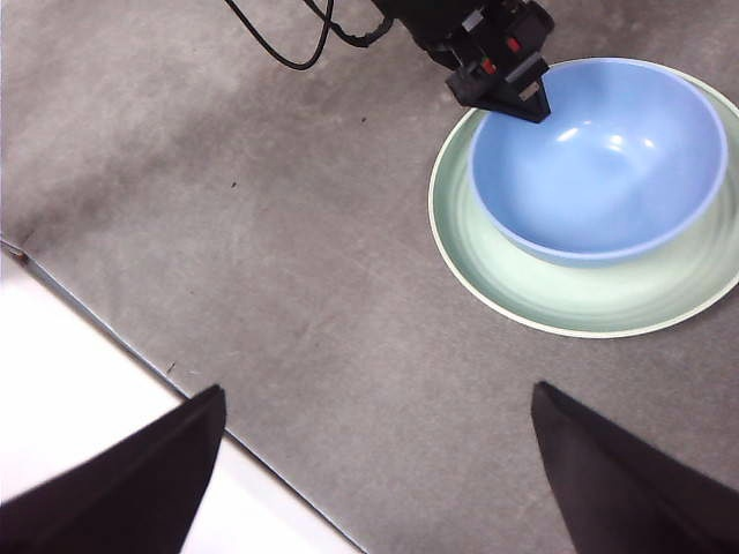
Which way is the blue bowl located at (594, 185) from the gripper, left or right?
Right, that's it.

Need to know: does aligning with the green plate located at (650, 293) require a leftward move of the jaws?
No

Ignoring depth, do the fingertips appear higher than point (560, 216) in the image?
No.

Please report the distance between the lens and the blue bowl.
Roughly 35.1 centimeters.

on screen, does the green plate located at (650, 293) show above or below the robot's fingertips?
In the frame, the green plate located at (650, 293) is above the robot's fingertips.

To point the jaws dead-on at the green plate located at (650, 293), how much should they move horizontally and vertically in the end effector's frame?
Shift 16.1 centimeters right and 5.1 centimeters down.

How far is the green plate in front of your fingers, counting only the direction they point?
Approximately 18.2 centimeters.

